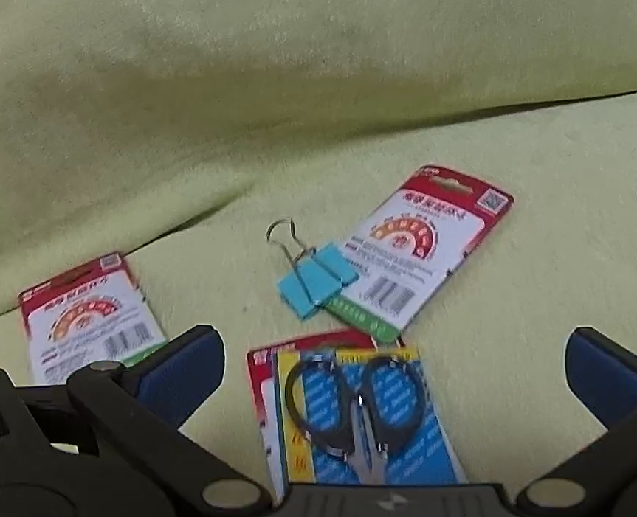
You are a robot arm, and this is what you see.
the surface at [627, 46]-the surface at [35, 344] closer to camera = surface at [35, 344]
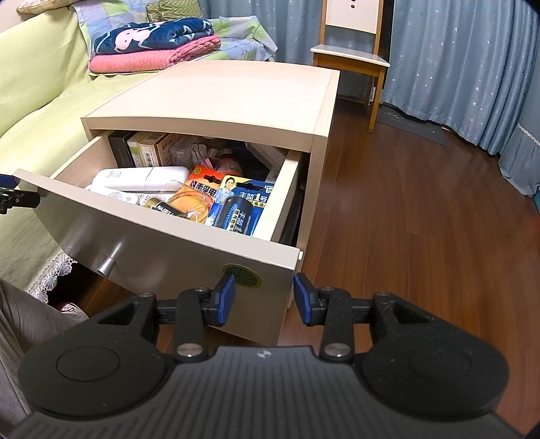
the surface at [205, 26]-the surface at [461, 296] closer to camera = surface at [461, 296]
